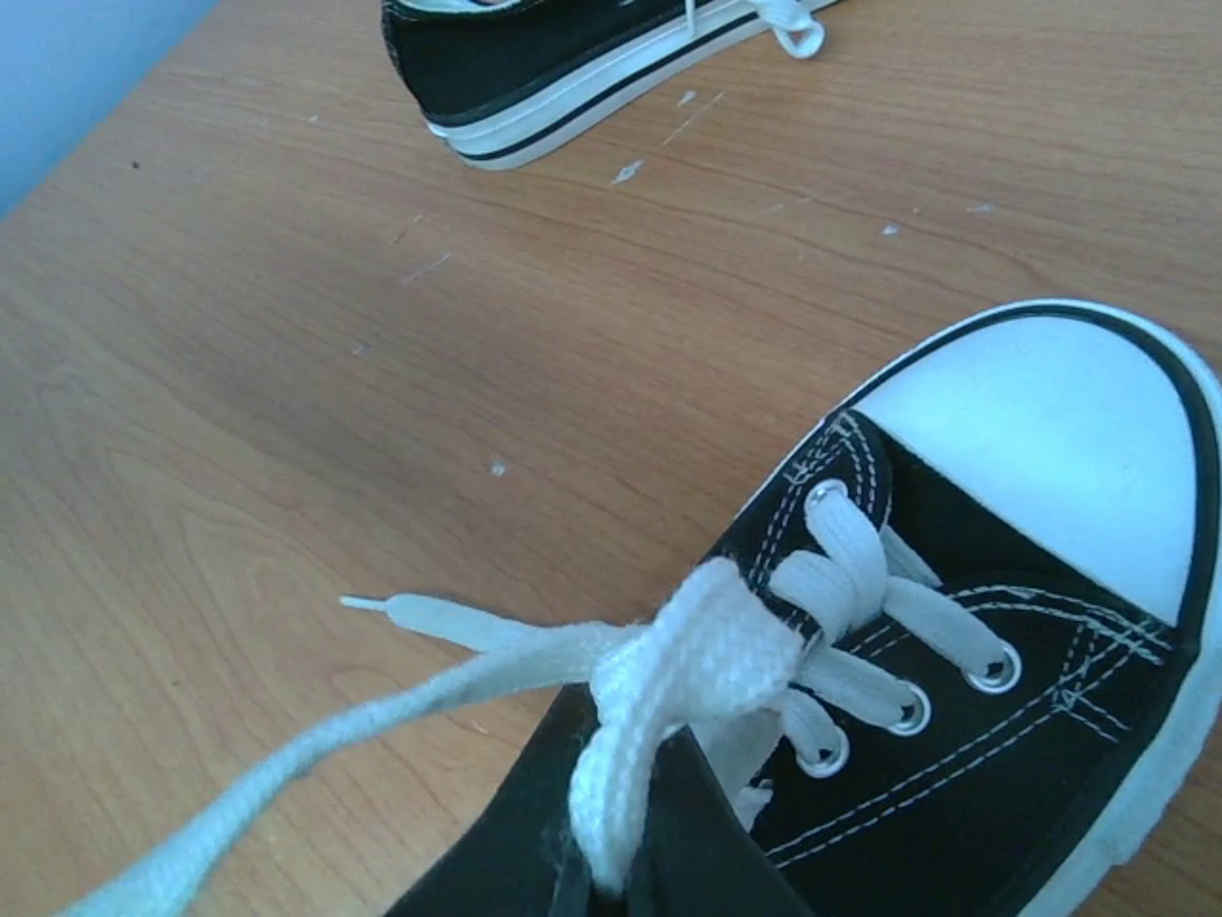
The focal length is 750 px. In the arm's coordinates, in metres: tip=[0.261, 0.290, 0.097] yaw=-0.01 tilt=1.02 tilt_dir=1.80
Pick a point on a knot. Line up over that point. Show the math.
Knot: pixel (718, 658)
Where the gripper would land: (762, 793)
Error right in the picture ≈ 0.015 m (measured parallel to the ground, though from here the point appears left of the landing spot)
Error up in the picture ≈ 0.005 m
Picture right, in the arm's axes = (cos(yaw), sin(yaw)) = (cos(-0.01), sin(-0.01)) = (1.000, -0.010)
Picture up, in the arm's axes = (-sin(yaw), cos(yaw)) = (0.010, 1.000)
Move = error right × picture right + error up × picture up = 0.015 × (1.000, -0.010) + 0.005 × (0.010, 1.000) = (0.015, 0.005) m
Target = tip + move = (0.261, 0.290) + (0.015, 0.005) = (0.276, 0.295) m
Length of the move = √(0.015² + 0.005²) = 0.016 m
Lined up before the move (within 0.02 m)? 0.016 < 0.02, so yes
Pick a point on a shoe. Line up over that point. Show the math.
Shoe: pixel (936, 660)
Where the gripper would land: (762, 793)
Error right in the picture ≈ 0.040 m
Error up in the picture ≈ 0.016 m
Picture right, in the arm's axes = (cos(yaw), sin(yaw)) = (cos(-0.01), sin(-0.01)) = (1.000, -0.010)
Picture up, in the arm's axes = (-sin(yaw), cos(yaw)) = (0.010, 1.000)
Move = error right × picture right + error up × picture up = 0.040 × (1.000, -0.010) + 0.016 × (0.010, 1.000) = (0.040, 0.016) m
Target = tip + move = (0.261, 0.290) + (0.040, 0.016) = (0.301, 0.306) m
Length of the move = √(0.040² + 0.016²) = 0.043 m
Lined up before the move (within 0.02 m)? 0.043 ≥ 0.02, so no
